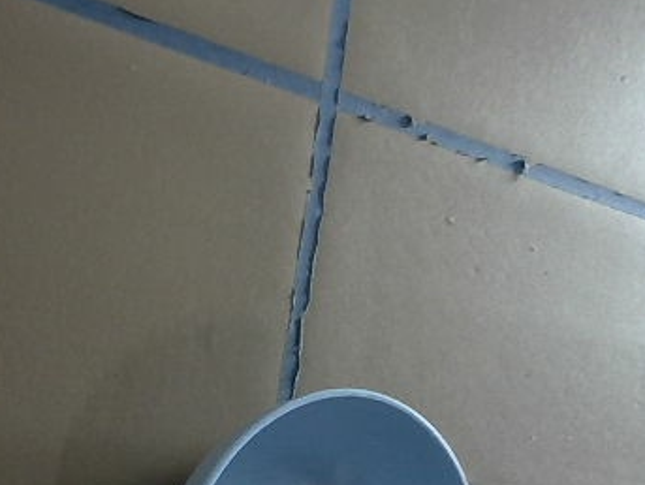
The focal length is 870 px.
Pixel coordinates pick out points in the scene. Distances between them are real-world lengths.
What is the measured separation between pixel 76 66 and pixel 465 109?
206 mm

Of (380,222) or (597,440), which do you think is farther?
(597,440)

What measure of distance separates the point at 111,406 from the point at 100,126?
110 mm

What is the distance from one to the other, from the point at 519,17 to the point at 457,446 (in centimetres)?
23.6

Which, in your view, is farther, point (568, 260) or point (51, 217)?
point (568, 260)

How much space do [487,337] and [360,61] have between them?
153 millimetres

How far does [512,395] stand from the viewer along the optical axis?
17.78 inches

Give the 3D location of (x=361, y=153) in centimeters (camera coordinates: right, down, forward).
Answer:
(1.9, -4.3, 41.7)

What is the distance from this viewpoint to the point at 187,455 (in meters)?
0.352

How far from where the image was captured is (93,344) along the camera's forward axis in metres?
0.336

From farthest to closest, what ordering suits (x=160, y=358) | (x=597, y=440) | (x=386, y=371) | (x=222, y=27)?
(x=597, y=440)
(x=386, y=371)
(x=222, y=27)
(x=160, y=358)

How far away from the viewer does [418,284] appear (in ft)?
1.401

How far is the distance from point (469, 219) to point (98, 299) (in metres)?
0.199

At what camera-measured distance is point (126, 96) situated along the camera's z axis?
1.164ft

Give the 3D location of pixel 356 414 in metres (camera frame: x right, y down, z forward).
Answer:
(0.013, 0.067, 0.341)

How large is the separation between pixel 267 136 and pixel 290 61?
0.039 meters

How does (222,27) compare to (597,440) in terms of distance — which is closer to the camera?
(222,27)

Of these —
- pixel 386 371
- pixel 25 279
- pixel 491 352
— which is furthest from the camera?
pixel 491 352

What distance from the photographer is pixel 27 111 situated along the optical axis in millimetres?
332

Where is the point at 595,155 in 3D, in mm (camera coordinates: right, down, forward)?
(158, -51, 508)

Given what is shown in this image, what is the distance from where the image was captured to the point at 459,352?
0.436 m

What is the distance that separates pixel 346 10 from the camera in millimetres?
422

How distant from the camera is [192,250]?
36.3 cm
